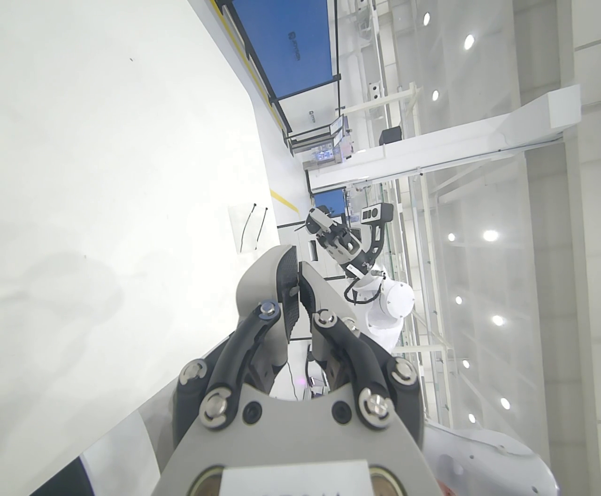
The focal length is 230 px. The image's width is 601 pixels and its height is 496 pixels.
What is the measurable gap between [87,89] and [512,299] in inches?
190.53

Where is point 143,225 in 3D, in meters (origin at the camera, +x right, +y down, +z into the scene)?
(-0.162, -0.039, 0.221)

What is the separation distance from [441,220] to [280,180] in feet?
12.450

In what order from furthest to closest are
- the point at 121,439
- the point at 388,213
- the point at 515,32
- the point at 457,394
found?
the point at 457,394 → the point at 515,32 → the point at 388,213 → the point at 121,439

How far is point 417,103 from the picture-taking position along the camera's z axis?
14.844 feet

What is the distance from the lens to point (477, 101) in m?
3.217

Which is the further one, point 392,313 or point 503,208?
point 503,208

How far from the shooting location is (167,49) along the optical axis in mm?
289

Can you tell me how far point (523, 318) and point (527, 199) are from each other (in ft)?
5.836

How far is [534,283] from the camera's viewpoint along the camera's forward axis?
2956 millimetres

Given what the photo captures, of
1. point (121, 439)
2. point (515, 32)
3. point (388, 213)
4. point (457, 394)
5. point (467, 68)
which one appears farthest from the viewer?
point (457, 394)

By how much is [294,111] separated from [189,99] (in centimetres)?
335.6

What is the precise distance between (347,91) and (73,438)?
19.748ft

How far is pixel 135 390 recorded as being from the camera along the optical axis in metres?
0.187

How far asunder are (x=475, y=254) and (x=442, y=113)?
273.0 centimetres

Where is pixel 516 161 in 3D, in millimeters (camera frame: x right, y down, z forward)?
(3132, -1439, 2943)

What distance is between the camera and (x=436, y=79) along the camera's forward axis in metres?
3.927

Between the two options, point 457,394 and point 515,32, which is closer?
point 515,32

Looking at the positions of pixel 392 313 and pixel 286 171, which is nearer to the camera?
pixel 392 313

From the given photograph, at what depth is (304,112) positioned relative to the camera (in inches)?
122.94

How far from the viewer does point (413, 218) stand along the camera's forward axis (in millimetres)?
5015

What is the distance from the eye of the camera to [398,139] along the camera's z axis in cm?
424.0

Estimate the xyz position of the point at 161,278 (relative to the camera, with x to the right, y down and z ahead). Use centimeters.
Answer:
(-15.0, 1.9, 23.1)
